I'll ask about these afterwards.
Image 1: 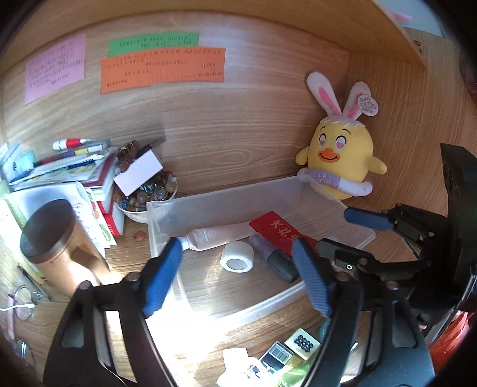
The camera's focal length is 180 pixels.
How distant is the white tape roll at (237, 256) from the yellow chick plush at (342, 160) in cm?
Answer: 25.8 centimeters
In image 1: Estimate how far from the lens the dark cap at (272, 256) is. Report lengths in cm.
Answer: 22.5 centimeters
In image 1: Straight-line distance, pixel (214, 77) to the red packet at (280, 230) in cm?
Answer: 27.0 centimeters
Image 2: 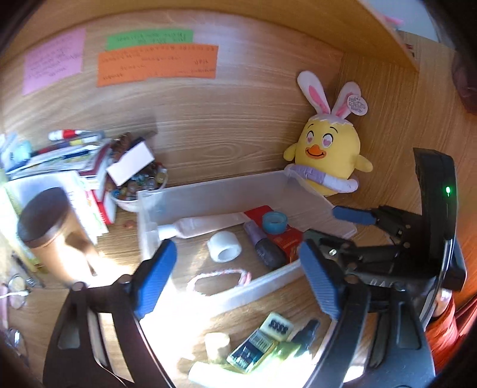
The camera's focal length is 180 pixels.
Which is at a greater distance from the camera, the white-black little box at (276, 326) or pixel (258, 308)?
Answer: pixel (258, 308)
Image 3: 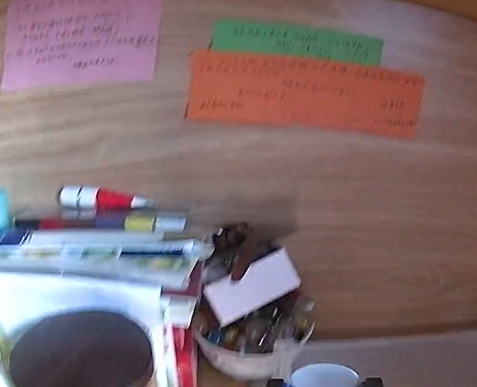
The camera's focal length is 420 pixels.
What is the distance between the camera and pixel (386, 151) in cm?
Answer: 37.2 centimeters
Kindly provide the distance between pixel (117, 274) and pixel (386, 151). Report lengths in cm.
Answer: 26.1 centimeters
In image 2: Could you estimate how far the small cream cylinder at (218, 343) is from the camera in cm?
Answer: 14.3 centimeters
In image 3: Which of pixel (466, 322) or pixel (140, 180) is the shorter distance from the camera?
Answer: pixel (140, 180)
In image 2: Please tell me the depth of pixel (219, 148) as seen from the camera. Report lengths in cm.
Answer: 36.8 centimeters
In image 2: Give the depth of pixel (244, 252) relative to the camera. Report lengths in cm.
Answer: 25.3 centimeters
